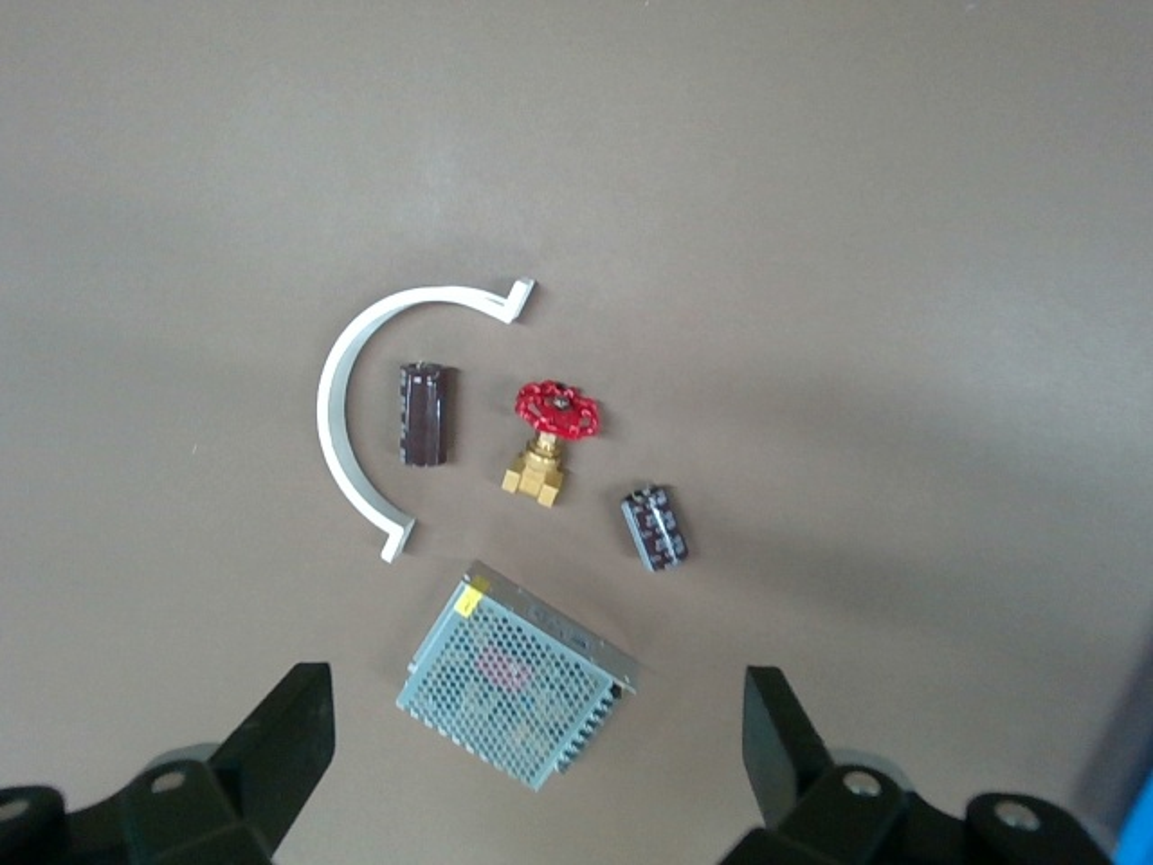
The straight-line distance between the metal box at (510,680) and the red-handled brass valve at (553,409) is 18 cm.
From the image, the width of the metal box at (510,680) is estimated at 13 cm.
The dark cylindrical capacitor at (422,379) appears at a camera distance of 42 cm.
